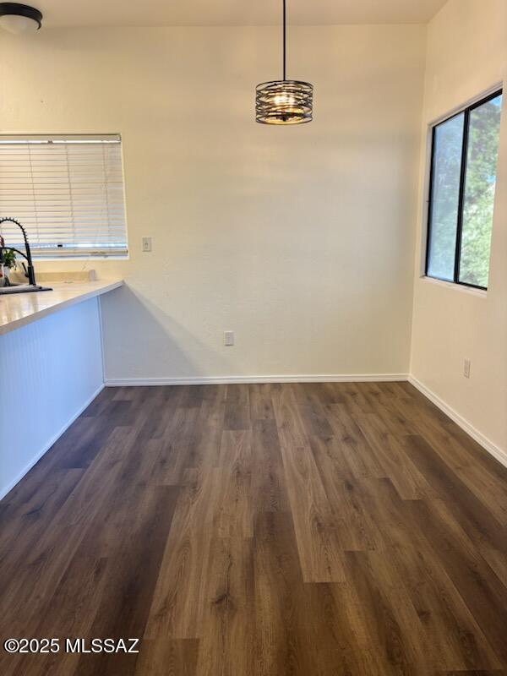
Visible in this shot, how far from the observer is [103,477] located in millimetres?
2582

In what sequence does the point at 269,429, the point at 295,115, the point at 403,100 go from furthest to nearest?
the point at 403,100, the point at 269,429, the point at 295,115

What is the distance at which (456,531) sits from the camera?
207 cm

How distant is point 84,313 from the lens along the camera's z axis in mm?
3721

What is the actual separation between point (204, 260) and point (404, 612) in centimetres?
300

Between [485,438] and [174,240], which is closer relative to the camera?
[485,438]

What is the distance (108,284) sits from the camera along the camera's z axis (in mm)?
3627

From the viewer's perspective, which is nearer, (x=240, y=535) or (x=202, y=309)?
(x=240, y=535)

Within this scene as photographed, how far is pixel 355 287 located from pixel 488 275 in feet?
4.41

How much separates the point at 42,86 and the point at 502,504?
4174mm

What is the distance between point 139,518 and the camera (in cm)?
219

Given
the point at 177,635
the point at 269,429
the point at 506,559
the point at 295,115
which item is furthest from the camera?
the point at 269,429

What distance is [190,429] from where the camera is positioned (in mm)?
3213

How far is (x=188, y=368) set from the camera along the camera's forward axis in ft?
13.8

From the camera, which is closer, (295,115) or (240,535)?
(240,535)

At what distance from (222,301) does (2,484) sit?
2.21 m

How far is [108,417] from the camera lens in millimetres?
3447

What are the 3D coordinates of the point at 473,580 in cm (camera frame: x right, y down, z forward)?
(81, 90, 177)

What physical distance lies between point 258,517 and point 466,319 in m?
1.92

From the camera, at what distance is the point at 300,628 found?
1575mm

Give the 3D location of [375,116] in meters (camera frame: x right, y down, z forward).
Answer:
(0.97, -1.77, 3.84)

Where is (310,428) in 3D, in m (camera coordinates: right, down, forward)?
(0.38, 0.61, 3.21)

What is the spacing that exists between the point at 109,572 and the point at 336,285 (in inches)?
114
